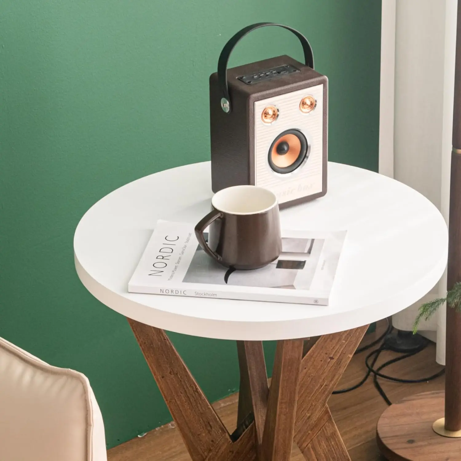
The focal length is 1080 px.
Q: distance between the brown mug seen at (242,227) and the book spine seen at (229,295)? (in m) about 0.09 m
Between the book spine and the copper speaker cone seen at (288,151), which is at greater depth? the copper speaker cone
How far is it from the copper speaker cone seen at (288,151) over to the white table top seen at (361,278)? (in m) about 0.26 m
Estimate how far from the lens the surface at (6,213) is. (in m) about 1.75 m
